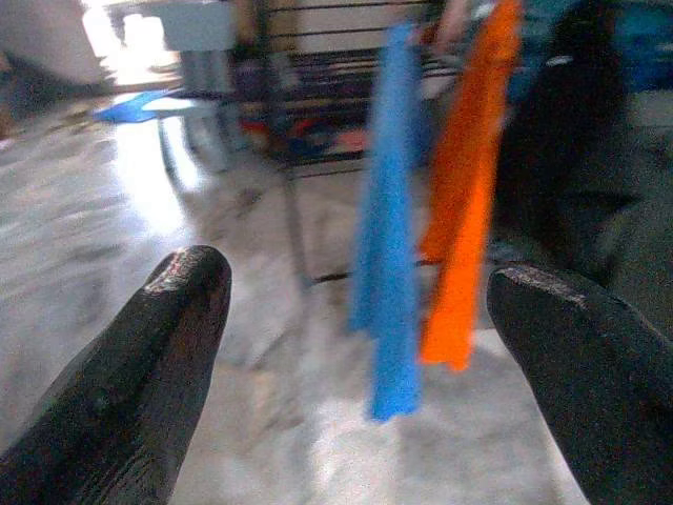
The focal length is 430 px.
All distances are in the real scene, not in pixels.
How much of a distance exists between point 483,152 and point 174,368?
61.6 centimetres

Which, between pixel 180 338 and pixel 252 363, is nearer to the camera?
pixel 180 338

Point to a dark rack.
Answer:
(314, 95)

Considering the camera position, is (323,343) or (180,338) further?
(323,343)

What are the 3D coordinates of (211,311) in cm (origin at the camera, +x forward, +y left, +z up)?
(8.6, 2.6, -1.2)

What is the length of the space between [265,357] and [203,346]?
1015mm

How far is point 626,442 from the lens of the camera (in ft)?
0.203

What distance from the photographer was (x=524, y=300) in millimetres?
88

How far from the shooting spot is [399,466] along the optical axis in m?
0.851

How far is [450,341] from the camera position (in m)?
0.718

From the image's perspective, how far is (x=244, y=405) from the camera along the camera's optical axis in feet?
3.107

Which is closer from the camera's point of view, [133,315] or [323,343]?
[133,315]

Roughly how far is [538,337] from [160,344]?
6.8 centimetres

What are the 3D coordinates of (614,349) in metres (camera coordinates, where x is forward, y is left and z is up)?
(0.064, -0.041, -0.015)

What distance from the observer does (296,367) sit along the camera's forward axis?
3.389ft

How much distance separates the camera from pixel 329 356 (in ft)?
3.480

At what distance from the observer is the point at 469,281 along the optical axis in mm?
673
